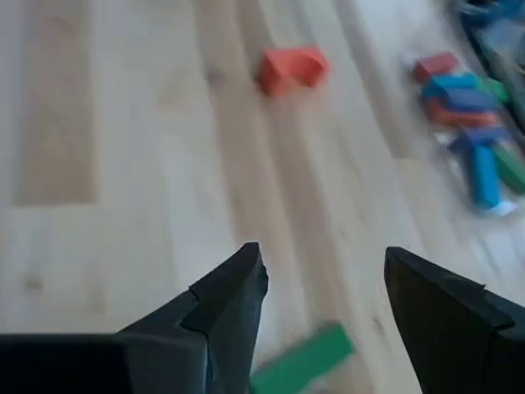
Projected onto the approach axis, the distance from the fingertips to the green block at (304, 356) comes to 3.3 inches.
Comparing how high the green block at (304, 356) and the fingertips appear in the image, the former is lower.
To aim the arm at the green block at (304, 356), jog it 0.2 inches left and 4.7 inches down.
